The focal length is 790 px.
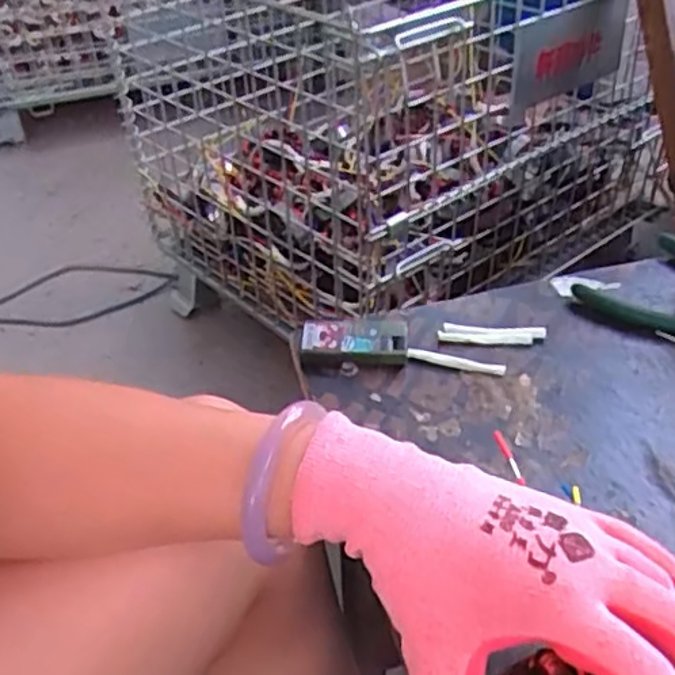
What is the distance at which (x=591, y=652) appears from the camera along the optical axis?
266mm

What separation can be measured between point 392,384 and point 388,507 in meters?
0.192

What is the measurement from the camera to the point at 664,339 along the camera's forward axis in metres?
0.508

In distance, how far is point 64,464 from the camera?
33.2 centimetres

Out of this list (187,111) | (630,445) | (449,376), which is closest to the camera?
(630,445)

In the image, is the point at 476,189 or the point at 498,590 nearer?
the point at 498,590

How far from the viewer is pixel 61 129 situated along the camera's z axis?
6.904 ft

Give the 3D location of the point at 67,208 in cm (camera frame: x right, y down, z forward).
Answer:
(-64.0, -30.6, 188.1)

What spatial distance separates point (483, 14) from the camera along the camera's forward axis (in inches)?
59.95

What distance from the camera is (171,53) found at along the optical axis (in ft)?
4.029

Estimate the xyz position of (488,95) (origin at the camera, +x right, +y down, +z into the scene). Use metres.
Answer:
(0.321, -0.513, 1.667)

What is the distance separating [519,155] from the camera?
112.5cm

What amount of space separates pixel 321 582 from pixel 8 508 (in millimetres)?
184

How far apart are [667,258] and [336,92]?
3.064 ft

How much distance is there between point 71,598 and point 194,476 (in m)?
0.098

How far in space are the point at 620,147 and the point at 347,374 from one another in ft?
3.366

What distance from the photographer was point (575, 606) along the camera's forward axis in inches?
10.60

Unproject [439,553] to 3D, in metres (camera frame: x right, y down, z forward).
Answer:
(0.037, 0.078, 0.284)

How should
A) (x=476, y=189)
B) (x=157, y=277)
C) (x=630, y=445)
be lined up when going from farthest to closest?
(x=157, y=277) > (x=476, y=189) > (x=630, y=445)

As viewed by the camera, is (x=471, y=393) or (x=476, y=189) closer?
(x=471, y=393)

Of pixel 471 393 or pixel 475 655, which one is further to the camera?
pixel 471 393

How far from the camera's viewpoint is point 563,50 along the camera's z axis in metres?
1.093

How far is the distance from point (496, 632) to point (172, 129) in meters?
1.172
